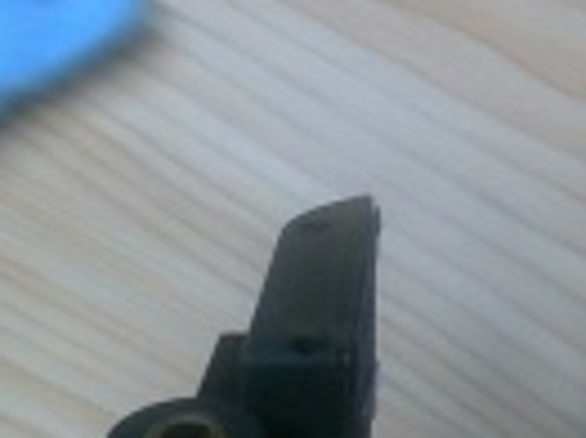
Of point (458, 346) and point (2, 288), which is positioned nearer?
point (458, 346)

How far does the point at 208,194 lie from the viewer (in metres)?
0.182

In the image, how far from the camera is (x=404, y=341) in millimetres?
161

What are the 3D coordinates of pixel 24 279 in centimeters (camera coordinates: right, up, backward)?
(-4.7, -1.1, -17.9)

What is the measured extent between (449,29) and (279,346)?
0.432 ft

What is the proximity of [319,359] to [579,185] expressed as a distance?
11.1cm

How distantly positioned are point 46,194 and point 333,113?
5.6 centimetres

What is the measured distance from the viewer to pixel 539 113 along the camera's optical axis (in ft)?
0.587

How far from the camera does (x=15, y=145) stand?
0.639 ft

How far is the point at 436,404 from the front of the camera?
15.5 cm

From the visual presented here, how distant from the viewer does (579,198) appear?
6.64 inches

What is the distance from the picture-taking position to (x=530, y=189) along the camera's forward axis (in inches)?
6.73

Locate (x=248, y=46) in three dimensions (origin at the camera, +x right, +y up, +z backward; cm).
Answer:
(-0.8, 3.4, -19.8)

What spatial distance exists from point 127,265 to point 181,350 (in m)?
0.020

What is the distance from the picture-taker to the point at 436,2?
0.643 ft

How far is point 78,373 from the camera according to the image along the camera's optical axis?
6.61 inches

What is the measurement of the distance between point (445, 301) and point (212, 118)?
0.059m

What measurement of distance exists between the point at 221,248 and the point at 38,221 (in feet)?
0.117

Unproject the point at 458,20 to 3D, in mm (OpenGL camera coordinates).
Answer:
(33, 40, -193)
